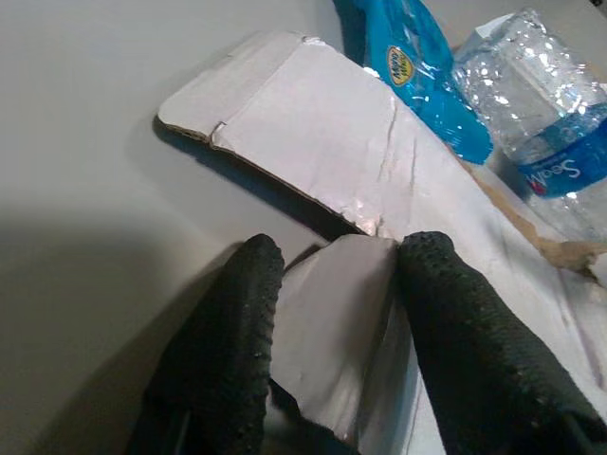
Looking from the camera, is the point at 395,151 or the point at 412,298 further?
the point at 395,151

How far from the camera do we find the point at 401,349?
8.9 centimetres

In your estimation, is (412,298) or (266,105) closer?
(412,298)

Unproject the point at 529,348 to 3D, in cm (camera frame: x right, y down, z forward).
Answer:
(3.5, 1.9, 6.0)

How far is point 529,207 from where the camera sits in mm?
228

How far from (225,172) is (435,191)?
8.1cm

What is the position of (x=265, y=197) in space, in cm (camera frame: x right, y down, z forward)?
(-1.4, -1.0, 12.6)

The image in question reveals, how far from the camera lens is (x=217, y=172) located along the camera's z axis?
0.12m

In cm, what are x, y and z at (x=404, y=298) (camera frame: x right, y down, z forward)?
(2.2, 1.6, 8.6)

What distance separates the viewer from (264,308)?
0.238 ft

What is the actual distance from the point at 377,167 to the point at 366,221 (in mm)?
27

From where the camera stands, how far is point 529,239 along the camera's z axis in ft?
0.68

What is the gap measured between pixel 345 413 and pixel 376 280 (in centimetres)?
3.1

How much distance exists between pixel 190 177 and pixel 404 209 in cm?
7.1

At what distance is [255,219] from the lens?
119 mm

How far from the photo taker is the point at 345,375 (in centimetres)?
8.1

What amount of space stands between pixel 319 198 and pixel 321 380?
5.0cm

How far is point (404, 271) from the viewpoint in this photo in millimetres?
87

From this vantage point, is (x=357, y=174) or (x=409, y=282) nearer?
(x=409, y=282)

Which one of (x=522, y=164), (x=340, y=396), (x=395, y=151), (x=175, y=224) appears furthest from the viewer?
(x=522, y=164)

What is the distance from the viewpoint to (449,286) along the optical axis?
0.07 meters

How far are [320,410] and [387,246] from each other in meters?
0.04

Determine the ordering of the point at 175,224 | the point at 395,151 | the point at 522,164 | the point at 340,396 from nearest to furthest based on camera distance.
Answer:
the point at 340,396
the point at 175,224
the point at 395,151
the point at 522,164
